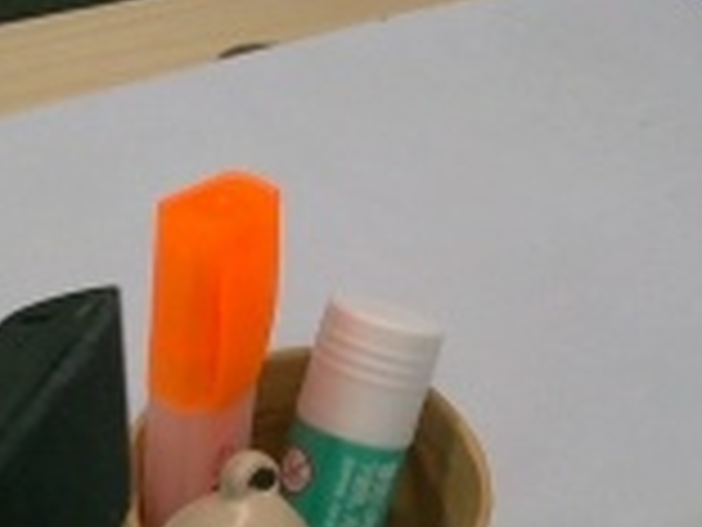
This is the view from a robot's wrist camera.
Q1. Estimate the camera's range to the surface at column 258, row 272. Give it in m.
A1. 0.175m

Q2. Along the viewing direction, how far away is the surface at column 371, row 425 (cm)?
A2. 19.4cm

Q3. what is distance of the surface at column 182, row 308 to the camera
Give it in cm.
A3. 17.0cm

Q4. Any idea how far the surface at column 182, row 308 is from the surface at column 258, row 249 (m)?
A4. 0.017m

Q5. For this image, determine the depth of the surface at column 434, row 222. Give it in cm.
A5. 37.9cm

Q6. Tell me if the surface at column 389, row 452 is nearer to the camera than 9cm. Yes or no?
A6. no

